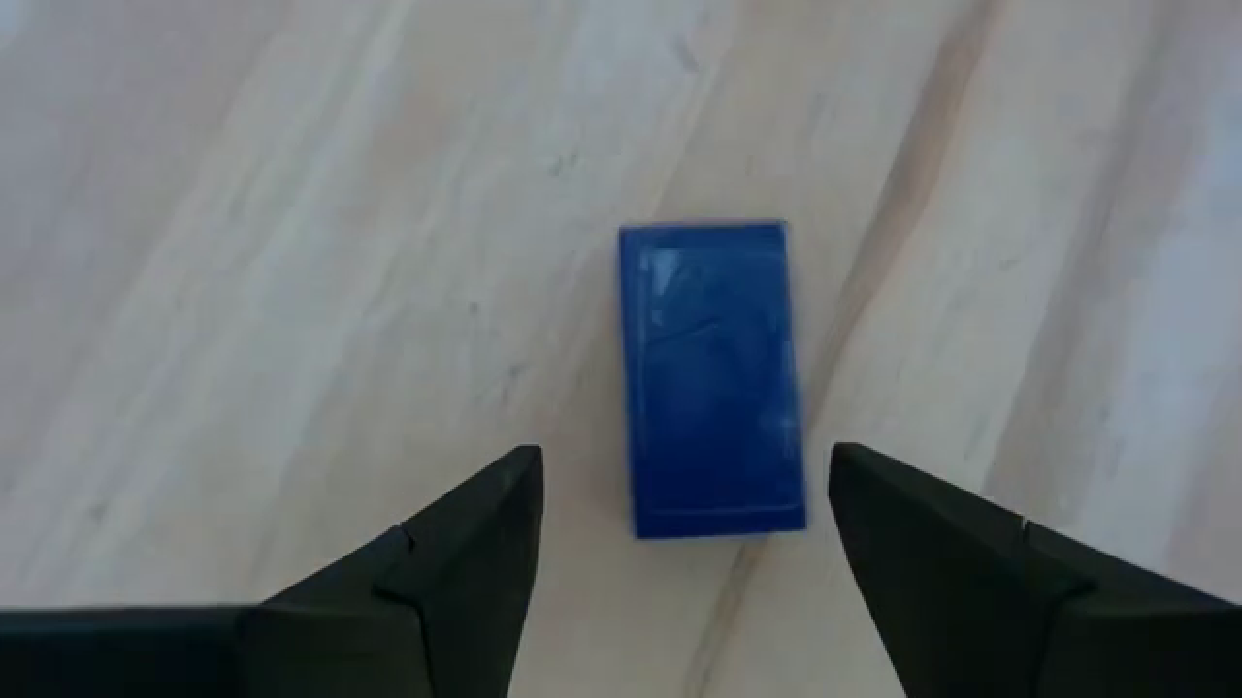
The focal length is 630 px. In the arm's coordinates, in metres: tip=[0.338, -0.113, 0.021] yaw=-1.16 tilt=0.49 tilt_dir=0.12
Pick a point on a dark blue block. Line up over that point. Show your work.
Dark blue block: at (705, 280)
Spot straight below the gripper: (671, 462)
Error right in the image: about 0.007 m
Error up in the image: about 0.035 m
Image right, in the arm's axes = (cos(yaw), sin(yaw)) = (cos(-1.16), sin(-1.16)) = (0.399, -0.917)
Image up, in the arm's axes = (-sin(yaw), cos(yaw)) = (0.917, 0.399)
Move = error right * image right + error up * image up = 0.007 * (0.399, -0.917) + 0.035 * (0.917, 0.399) = (0.035, 0.008) m
Target = tip + move = (0.338, -0.113) + (0.035, 0.008) = (0.373, -0.105) m
Distance to move = sqrt(0.035^2 + 0.008^2) = 0.036 m
Lined up before moving (within 0.02 m)? 0.036 >= 0.02, so no
